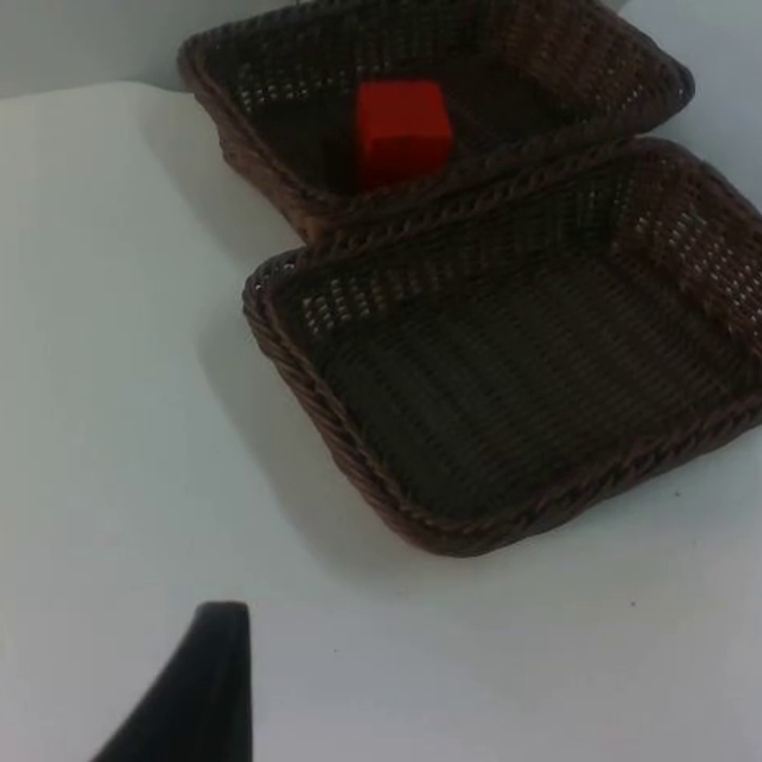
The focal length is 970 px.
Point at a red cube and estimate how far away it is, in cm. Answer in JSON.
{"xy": [403, 128], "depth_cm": 57.1}
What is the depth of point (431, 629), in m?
0.454
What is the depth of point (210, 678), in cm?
9.3
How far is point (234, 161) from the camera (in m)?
0.628
